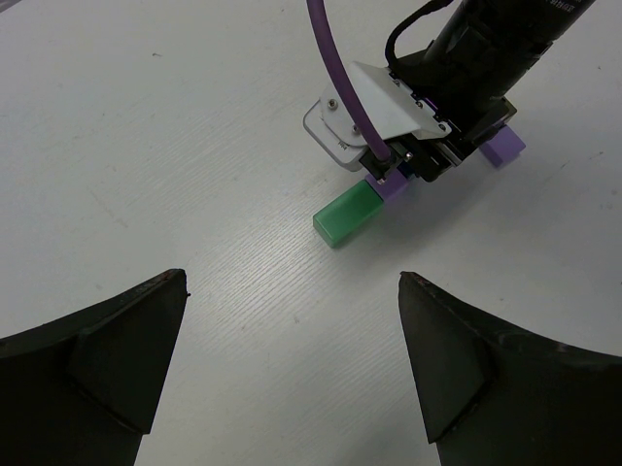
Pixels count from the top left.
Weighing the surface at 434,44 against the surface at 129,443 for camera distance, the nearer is the surface at 129,443.
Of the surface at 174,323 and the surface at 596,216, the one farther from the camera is the surface at 596,216.
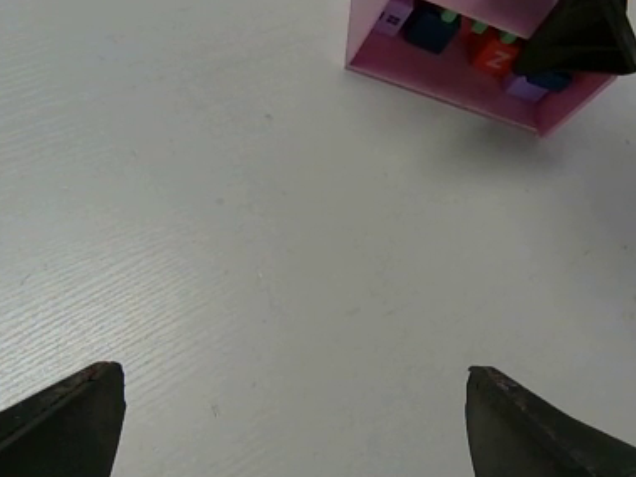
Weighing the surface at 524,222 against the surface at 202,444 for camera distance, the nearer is the surface at 202,444.
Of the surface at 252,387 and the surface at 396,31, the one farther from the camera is the surface at 396,31.
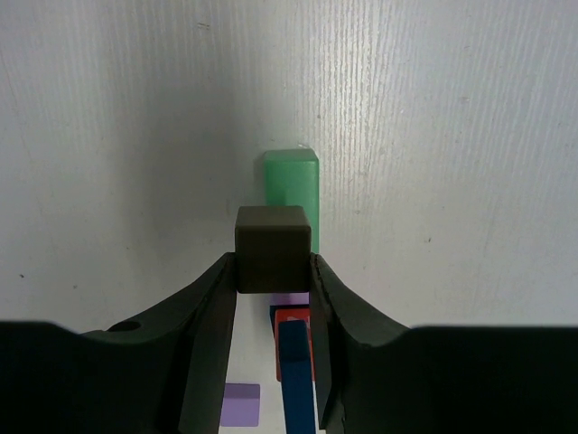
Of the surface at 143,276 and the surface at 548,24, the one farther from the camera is the surface at 143,276.
